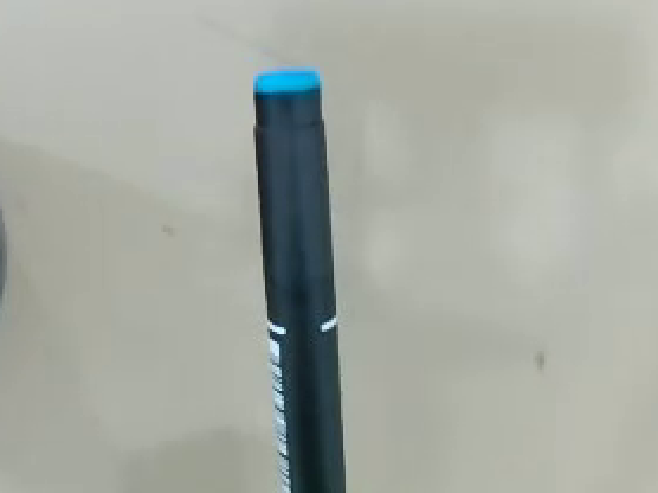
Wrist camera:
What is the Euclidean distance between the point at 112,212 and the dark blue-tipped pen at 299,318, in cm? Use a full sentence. The real-world distance between the point at 112,212 and the dark blue-tipped pen at 299,318 is approximately 8.5cm.
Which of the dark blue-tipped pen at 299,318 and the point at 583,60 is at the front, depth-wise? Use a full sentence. Measured from the camera, the closer of the dark blue-tipped pen at 299,318 and the point at 583,60 is the dark blue-tipped pen at 299,318.
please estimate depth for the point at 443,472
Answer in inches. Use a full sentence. From the viewpoint of this photo, the point at 443,472 is 7.6in away.
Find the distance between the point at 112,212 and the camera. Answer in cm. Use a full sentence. In this image, the depth of the point at 112,212 is roughly 19.6cm.
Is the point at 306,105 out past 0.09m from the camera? Yes.
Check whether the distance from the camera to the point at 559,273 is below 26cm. Yes.
